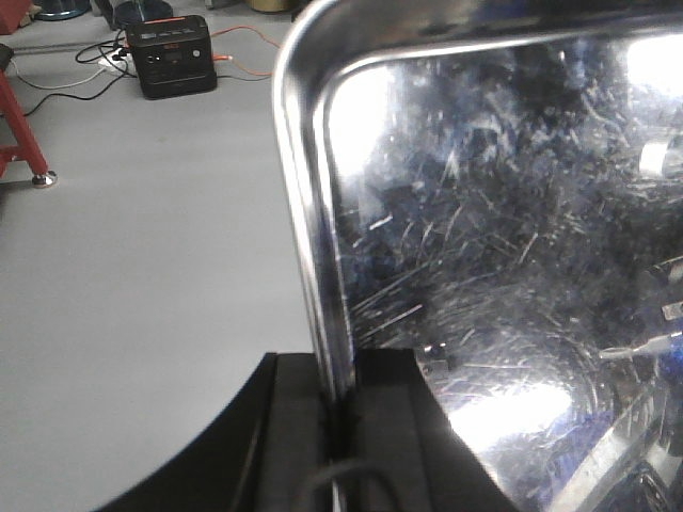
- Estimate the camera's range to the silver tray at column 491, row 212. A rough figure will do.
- I'd say 17cm.
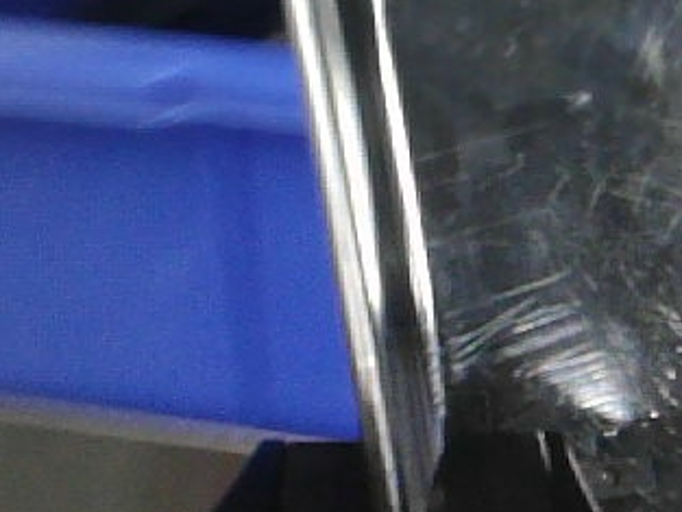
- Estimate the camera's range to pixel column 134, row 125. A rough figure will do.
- I'd say 31cm.
